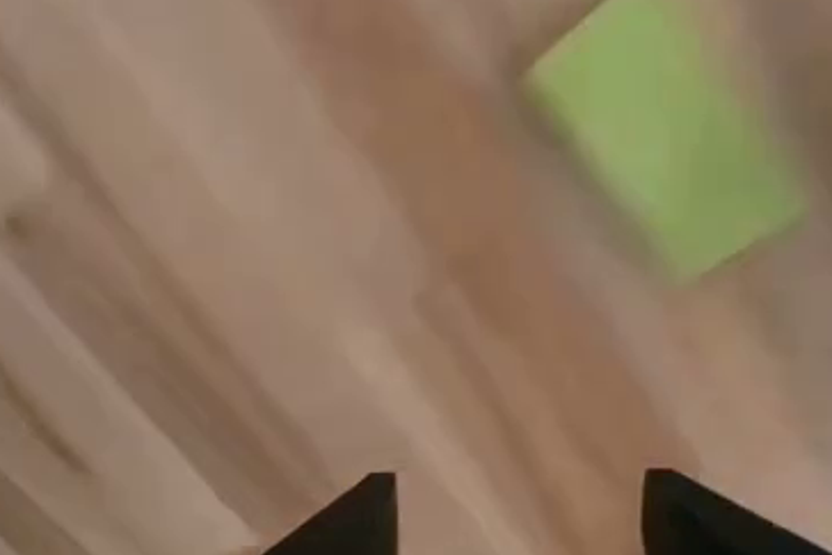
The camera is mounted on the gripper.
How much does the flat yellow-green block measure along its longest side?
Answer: 2.6 inches.
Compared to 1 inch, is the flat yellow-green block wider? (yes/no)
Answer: Yes.
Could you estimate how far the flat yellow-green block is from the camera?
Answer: 6.3 inches.
